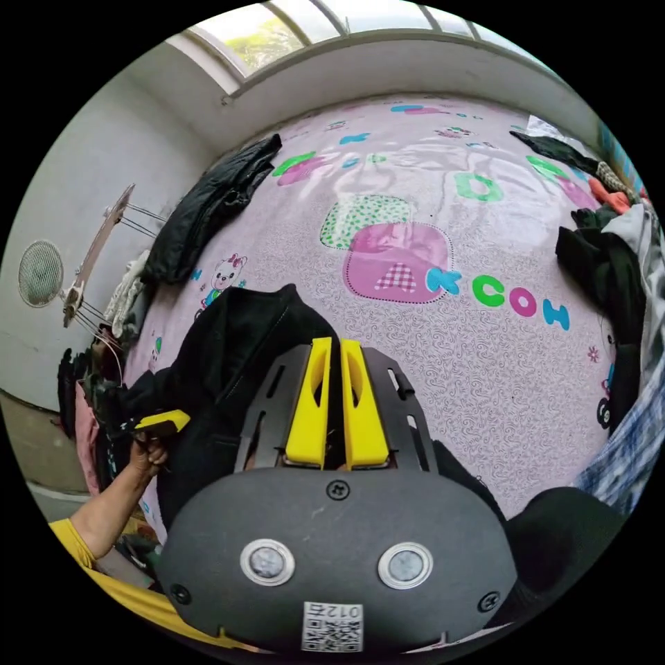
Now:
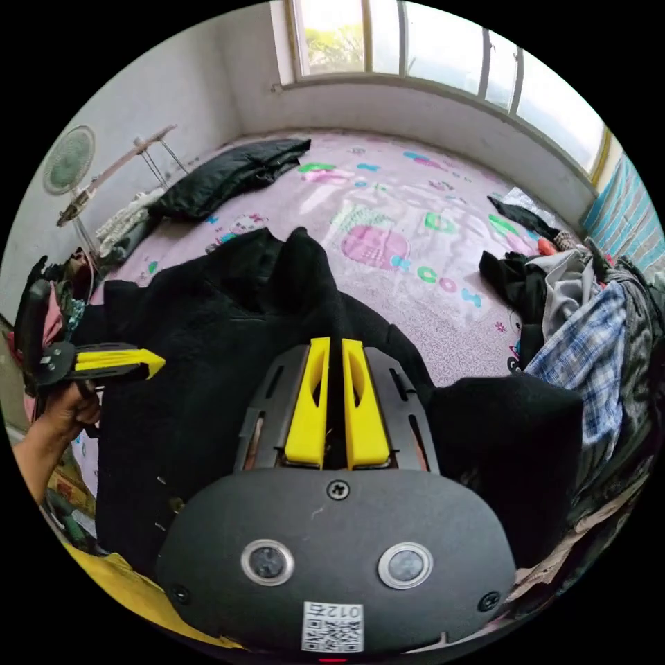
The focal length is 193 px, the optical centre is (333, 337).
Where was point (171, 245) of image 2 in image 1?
[168, 315]
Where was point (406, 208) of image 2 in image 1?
[423, 177]
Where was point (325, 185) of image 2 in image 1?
[308, 181]
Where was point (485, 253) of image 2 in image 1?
[562, 230]
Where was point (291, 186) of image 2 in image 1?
[269, 199]
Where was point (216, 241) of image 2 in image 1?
[201, 305]
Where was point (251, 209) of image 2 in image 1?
[230, 248]
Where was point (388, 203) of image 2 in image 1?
[396, 177]
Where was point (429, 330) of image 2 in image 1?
[502, 402]
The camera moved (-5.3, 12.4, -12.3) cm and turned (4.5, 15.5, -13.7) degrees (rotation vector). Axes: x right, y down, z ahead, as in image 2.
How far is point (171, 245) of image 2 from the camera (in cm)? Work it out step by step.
Same point in image 1: (168, 315)
Lens distortion: too large to triangulate
Depth by eye ≈ 43.3 cm
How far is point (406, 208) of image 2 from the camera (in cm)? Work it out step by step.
Same point in image 1: (423, 177)
Lens distortion: too large to triangulate
Depth by eye ≈ 44.0 cm
